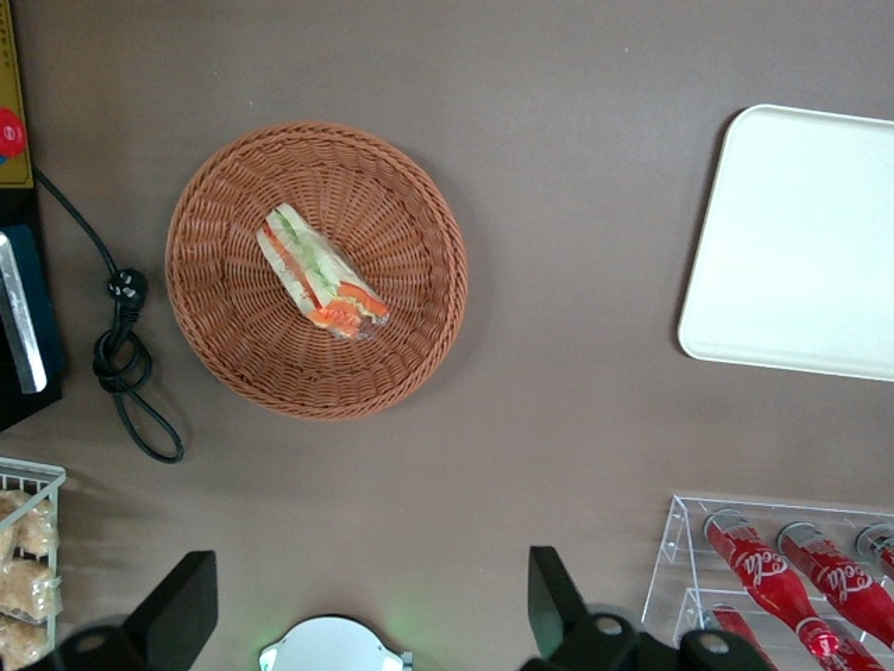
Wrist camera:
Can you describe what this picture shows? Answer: A wrapped sandwich lies in a wicker basket, with a white tray, a clear bin of red bottles, a knotted black cable and a rack of bagged food around it, and dark gripper fingers at the bottom edge.
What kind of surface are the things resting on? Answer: A plain grey-brown surface
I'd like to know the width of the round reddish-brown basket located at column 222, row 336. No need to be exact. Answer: 12 in
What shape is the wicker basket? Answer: Round
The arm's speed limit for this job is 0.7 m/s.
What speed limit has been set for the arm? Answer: 0.7 m/s
